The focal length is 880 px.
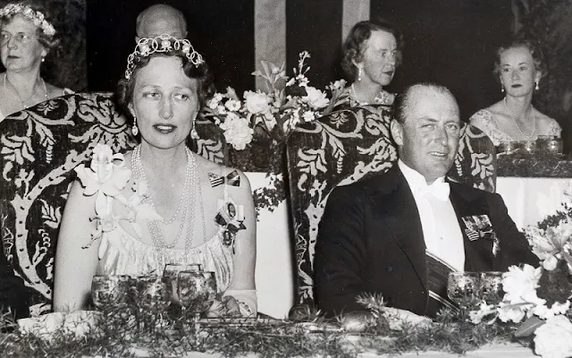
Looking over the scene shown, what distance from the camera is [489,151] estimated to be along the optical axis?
3283 millimetres

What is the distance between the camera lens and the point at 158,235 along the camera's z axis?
2875 millimetres

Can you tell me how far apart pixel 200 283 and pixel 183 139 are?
1.86ft

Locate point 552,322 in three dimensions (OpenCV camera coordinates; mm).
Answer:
(693, 373, 2283)

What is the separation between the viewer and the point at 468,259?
3.04 meters

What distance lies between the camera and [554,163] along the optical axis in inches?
132

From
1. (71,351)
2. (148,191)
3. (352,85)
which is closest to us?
(71,351)

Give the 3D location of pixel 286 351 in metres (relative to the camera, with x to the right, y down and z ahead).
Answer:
(0.00, 0.46, 2.37)

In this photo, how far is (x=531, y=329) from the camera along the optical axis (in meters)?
2.42

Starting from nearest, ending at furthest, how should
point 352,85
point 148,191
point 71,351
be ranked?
point 71,351 → point 148,191 → point 352,85

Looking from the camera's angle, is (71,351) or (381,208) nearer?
(71,351)

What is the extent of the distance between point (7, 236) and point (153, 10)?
909mm

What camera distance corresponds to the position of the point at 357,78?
358 cm

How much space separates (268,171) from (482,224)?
0.79 m

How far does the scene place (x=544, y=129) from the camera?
3.46m

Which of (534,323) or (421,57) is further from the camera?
(421,57)

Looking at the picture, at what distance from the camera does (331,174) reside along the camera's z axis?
3133 millimetres

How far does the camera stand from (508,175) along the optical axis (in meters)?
3.29

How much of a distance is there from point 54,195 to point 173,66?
592mm

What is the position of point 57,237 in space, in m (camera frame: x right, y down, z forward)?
(-0.76, 0.19, 2.92)

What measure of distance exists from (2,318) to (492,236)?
166cm

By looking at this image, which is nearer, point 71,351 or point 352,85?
point 71,351

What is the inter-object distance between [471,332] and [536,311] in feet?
0.66
